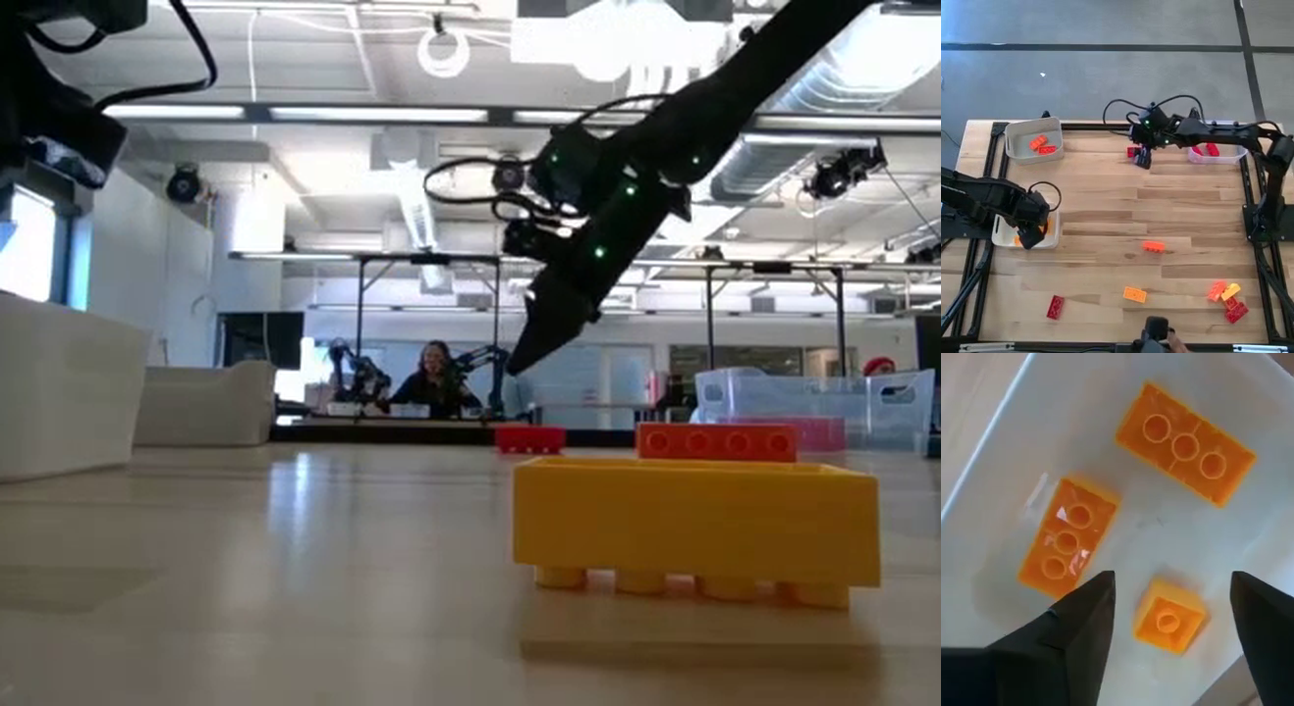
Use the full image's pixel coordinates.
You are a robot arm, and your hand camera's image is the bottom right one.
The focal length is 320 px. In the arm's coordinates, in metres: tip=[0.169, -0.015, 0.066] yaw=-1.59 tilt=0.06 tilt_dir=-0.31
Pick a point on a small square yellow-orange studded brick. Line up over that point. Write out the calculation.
Small square yellow-orange studded brick: pixel (1169, 617)
Spot straight below the gripper: (1164, 524)
Offset right in the picture ≈ 0.003 m
Offset up in the picture ≈ -0.054 m
Picture right, in the arm's axes = (cos(yaw), sin(yaw)) = (cos(-1.59), sin(-1.59)) = (-0.019, -1.000)
Picture up, in the arm's axes = (-sin(yaw), cos(yaw)) = (1.000, -0.019)
Move = offset right × picture right + offset up × picture up = 0.003 × (-0.019, -1.000) + (-0.054) × (1.000, -0.019) = (-0.054, -0.002) m
Target = tip + move = (0.169, -0.015) + (-0.054, -0.002) = (0.115, -0.017) m
Length of the move = √((-0.054)² + (-0.002)²) = 0.054 m
Lined up before moving (within 0.02 m)? 0.054 ≥ 0.02, so no
